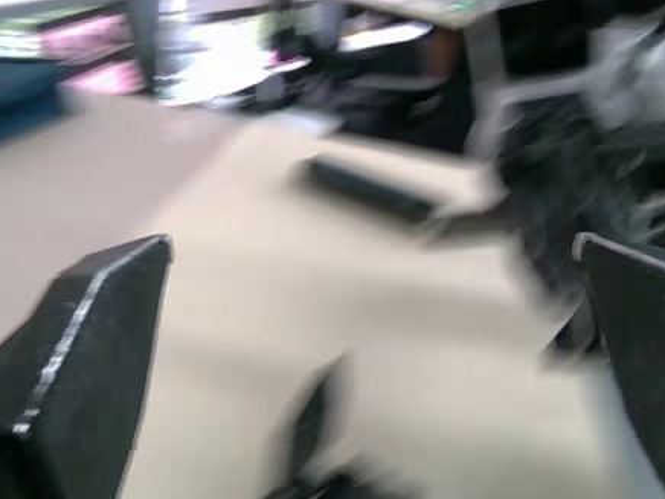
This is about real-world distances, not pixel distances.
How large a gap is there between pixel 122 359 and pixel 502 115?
0.20m

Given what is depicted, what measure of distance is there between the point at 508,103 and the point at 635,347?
0.17 m

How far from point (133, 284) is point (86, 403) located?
0.067 feet

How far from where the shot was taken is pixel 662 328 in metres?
0.08

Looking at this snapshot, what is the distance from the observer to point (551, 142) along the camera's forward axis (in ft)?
0.75

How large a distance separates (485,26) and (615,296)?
164 millimetres

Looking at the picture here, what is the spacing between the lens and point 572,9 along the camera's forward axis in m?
0.21

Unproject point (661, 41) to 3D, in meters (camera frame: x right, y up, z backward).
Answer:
(0.129, 0.081, -0.231)

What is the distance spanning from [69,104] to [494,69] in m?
0.67

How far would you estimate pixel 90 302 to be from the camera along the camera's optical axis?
0.232 ft

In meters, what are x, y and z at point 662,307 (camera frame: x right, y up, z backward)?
(0.043, -0.008, -0.080)

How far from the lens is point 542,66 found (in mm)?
231

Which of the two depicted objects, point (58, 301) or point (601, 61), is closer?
point (58, 301)

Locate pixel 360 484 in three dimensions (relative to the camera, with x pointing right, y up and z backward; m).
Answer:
(0.012, -0.099, -0.262)

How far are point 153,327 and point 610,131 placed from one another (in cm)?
19.6

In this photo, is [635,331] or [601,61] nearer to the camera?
[635,331]

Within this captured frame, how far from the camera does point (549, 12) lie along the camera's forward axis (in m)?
0.22

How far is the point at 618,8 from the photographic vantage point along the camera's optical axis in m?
0.22

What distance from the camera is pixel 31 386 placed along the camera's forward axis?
61 mm

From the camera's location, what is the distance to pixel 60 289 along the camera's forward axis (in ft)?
0.24
